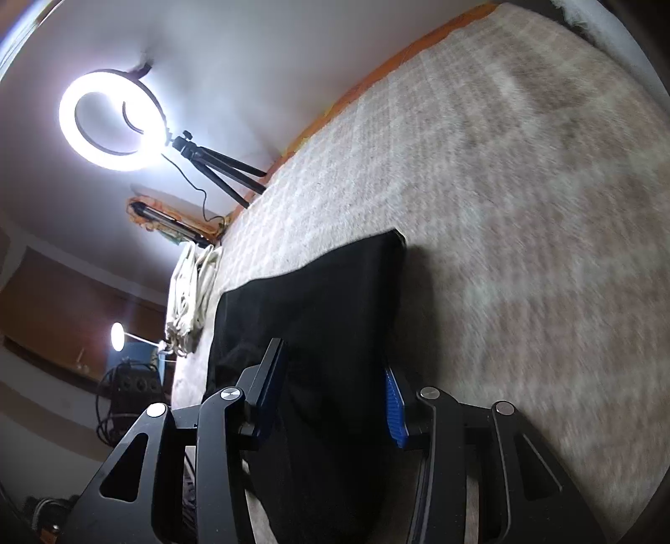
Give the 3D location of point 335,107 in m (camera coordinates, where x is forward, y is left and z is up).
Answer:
(0.327, -0.007, 0.256)

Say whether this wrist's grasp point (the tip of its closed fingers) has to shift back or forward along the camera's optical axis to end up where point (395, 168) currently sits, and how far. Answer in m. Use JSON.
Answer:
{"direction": "forward", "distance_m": 0.030}

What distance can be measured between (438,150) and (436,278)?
80mm

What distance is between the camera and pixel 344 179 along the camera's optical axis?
0.682 feet

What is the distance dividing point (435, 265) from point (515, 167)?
6.2cm

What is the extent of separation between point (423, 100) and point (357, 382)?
0.652ft

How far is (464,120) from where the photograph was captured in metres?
0.12

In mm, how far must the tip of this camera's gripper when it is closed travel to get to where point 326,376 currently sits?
17

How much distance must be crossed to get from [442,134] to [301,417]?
0.593 ft

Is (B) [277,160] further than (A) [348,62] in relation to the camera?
Yes

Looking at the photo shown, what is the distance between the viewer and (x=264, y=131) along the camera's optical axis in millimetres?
409

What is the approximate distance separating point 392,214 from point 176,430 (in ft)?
0.49

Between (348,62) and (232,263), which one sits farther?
(232,263)

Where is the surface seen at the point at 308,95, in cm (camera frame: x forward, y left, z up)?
(33.2, 3.6, 28.8)

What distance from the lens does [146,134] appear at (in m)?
0.32

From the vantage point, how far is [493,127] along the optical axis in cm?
10.0

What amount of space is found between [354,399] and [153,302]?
2067 millimetres

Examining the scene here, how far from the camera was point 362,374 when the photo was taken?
0.10m

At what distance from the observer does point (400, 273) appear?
0.399 ft

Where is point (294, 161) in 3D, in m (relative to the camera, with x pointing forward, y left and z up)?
(0.348, 0.054, 0.171)

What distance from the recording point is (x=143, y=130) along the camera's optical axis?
0.31 m

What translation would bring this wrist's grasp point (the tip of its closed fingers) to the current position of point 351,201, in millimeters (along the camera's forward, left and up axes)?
(59, -14, 94)

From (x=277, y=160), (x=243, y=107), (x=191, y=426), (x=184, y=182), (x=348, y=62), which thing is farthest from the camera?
(x=184, y=182)

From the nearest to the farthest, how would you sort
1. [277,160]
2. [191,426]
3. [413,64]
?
[191,426] < [413,64] < [277,160]

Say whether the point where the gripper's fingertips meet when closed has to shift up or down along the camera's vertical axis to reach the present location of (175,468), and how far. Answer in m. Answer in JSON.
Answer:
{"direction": "down", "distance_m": 0.020}

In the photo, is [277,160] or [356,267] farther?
[277,160]

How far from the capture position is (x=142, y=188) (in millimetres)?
565
